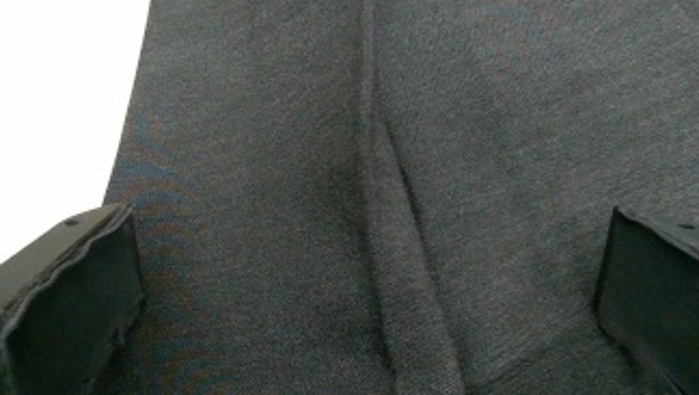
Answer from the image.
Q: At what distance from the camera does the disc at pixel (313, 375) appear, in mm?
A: I can't answer that: there isn't a disc in the photo.
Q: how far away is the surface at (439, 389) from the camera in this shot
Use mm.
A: The distance between the lens and the surface at (439, 389) is 94 millimetres.
